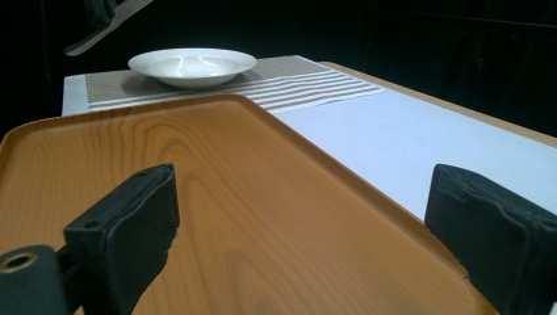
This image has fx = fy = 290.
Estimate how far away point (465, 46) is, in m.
1.020
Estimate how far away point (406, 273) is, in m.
0.177
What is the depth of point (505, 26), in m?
0.931
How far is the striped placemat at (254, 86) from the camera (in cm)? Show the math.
Actual span ~ 47.1 cm
Edges: (88, 101), (358, 77)
Apparent span = sqrt((358 - 88)**2 + (101 - 77)**2) = 271 px
Depth = focal length * actual span / apparent span = 290 * 47.1 / 271 = 50.4 cm
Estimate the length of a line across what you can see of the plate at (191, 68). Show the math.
Actual span ~ 18.8 cm
Edges: (132, 68), (248, 68)
Apparent span = 248 - 132 = 116 px
